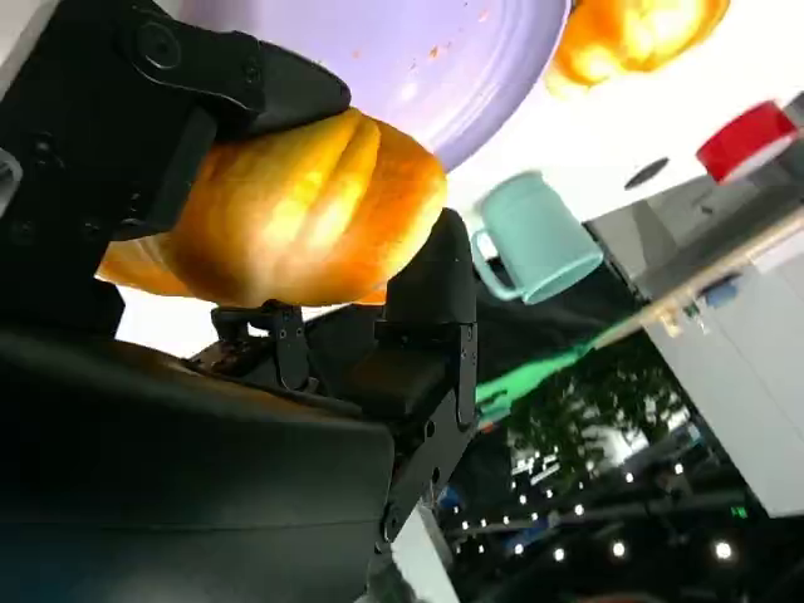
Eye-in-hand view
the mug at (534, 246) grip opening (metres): 0.091
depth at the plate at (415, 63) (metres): 0.243
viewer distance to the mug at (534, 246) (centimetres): 40.2
